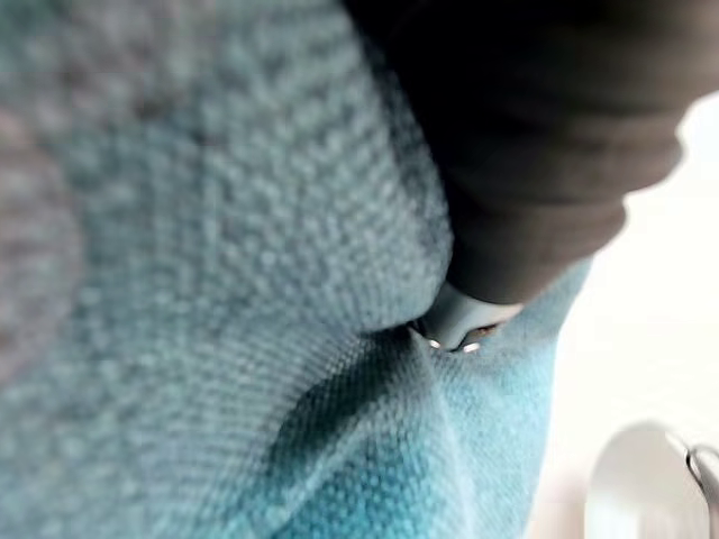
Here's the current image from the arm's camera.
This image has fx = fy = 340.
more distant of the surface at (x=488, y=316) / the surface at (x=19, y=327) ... the surface at (x=488, y=316)
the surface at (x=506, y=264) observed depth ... 0.07 m
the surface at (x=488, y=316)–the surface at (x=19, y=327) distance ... 0.08 m
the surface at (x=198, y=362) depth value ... 0.06 m
